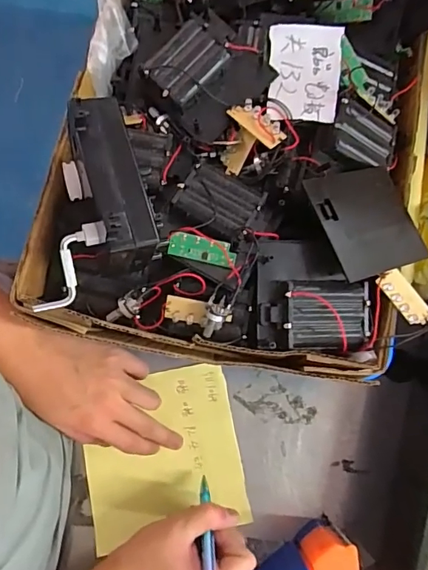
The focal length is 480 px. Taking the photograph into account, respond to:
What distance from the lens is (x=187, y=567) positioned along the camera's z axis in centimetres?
35.8

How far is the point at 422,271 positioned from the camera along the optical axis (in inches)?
18.23

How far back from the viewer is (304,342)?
1.077 ft

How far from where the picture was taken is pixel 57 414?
378 mm

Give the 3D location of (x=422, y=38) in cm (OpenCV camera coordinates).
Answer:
(18.1, -21.4, 42.2)

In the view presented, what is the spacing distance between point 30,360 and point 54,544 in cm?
16.1

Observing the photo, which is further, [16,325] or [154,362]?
[154,362]

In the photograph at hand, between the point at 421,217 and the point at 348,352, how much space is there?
7.53 inches

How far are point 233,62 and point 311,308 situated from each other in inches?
7.66

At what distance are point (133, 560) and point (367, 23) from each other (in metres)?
0.480

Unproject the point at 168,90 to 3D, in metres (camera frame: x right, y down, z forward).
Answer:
(-0.034, -0.143, 0.355)

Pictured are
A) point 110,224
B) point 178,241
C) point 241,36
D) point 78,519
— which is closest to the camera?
point 110,224

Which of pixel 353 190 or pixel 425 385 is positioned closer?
pixel 353 190

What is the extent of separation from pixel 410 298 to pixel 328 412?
0.170 meters

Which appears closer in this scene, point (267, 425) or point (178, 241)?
point (178, 241)

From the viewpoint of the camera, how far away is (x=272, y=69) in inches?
14.59

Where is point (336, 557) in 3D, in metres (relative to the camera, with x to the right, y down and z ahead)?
(0.095, 0.210, 0.364)

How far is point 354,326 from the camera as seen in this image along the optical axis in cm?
33.3

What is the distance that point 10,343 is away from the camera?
1.180ft

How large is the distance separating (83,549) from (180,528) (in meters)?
0.114

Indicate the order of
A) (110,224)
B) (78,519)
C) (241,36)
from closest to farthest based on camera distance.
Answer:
1. (110,224)
2. (241,36)
3. (78,519)

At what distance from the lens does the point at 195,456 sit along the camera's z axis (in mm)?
446

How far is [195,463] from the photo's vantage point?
44.5 cm
